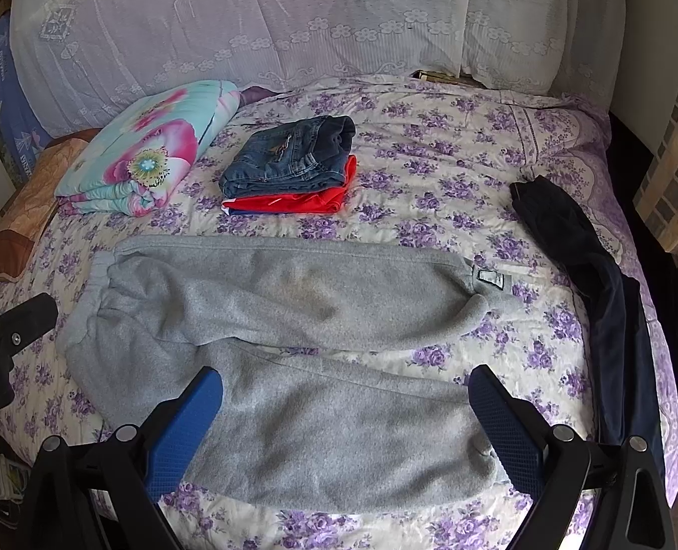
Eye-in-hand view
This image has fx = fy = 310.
From the surface at (316, 62) to the surface at (495, 191) it is 0.522 m.
The range from the camera to the surface at (392, 250) is 0.460 m.
Taking the surface at (196, 280) as the reference, the surface at (316, 62) is farther away by 0.237 m.
The distance from the camera to the surface at (495, 191) comes out to 0.544 m.
Of the surface at (382, 324) and the surface at (101, 241), the more distant from the viewpoint is the surface at (101, 241).
